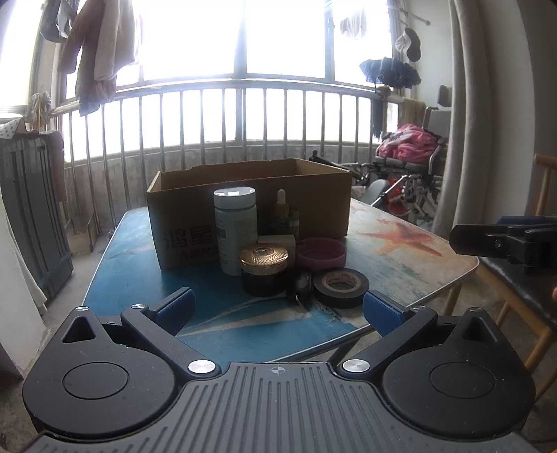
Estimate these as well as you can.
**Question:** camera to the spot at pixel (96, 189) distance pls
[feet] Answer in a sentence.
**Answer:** As far as I can tell, the spot at pixel (96, 189) is 5.1 feet from the camera.

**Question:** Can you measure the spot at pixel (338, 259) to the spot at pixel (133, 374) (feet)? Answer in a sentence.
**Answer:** The direct distance between the spot at pixel (338, 259) and the spot at pixel (133, 374) works out to 0.9 feet.

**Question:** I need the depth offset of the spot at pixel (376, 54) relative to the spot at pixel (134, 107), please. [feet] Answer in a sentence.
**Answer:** In this image, the spot at pixel (376, 54) is behind the spot at pixel (134, 107) by roughly 1.3 feet.

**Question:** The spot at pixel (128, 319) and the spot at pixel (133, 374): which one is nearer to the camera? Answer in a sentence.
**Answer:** Looking at the spot at pixel (128, 319) and the spot at pixel (133, 374), what sits nearer the lens is the spot at pixel (133, 374).

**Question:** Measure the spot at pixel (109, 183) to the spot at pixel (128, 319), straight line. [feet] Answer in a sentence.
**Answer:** The actual distance between the spot at pixel (109, 183) and the spot at pixel (128, 319) is close to 6.4 feet.

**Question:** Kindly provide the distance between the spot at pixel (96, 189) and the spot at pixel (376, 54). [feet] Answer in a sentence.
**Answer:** The spot at pixel (96, 189) and the spot at pixel (376, 54) are 8.4 feet apart.

